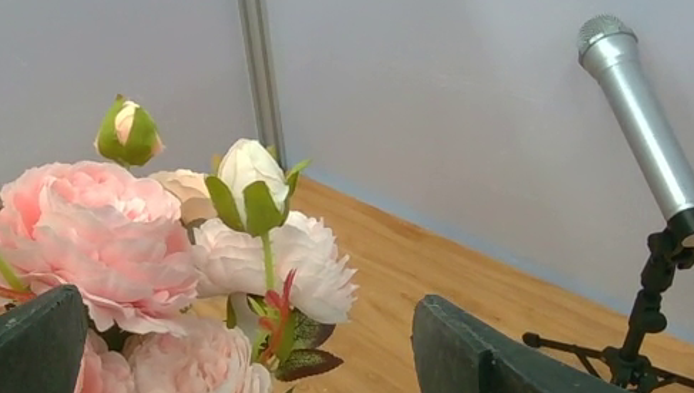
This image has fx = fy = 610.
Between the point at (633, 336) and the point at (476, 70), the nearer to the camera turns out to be the point at (633, 336).
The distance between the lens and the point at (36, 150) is 756 millimeters.
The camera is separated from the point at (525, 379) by 90 millimeters.
